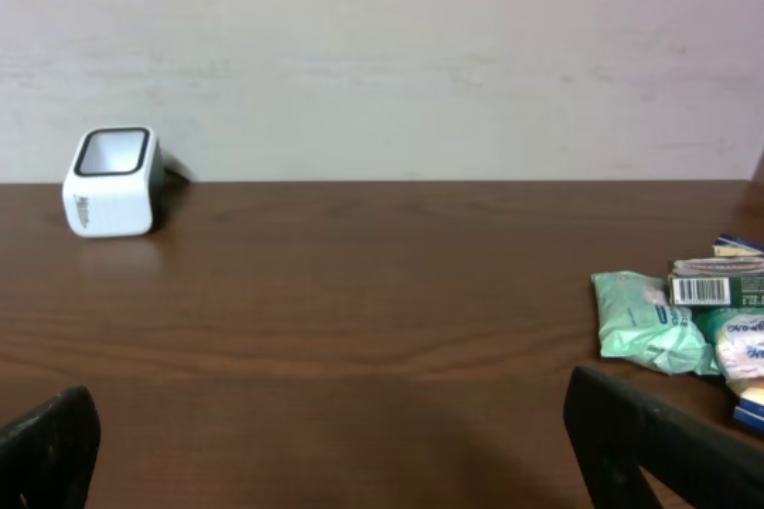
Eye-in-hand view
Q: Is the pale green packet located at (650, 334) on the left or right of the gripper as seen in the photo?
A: Right.
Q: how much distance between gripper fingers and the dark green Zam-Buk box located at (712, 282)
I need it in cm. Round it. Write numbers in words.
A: Thirty-six centimetres.
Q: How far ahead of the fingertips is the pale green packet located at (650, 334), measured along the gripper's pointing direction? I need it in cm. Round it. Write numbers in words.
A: Nineteen centimetres.
